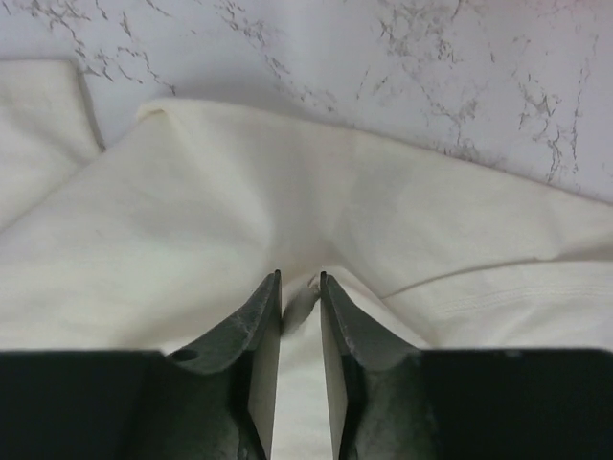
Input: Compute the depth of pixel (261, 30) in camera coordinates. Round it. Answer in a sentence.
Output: From the look of it, pixel (261, 30) is 0.17 meters from the camera.
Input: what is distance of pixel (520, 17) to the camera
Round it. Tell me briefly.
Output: The z-distance from the camera to pixel (520, 17) is 0.17 meters.
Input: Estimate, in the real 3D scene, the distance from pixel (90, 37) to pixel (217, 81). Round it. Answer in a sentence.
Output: Taking depth into account, pixel (90, 37) and pixel (217, 81) are 0.06 meters apart.
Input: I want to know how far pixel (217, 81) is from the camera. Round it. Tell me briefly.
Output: From the lens, pixel (217, 81) is about 0.18 meters away.
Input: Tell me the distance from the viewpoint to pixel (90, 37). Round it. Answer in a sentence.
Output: Seen from the camera, pixel (90, 37) lies at a depth of 0.17 meters.
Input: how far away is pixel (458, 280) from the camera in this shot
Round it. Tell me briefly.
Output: Measured from the camera, pixel (458, 280) is 0.21 meters away.
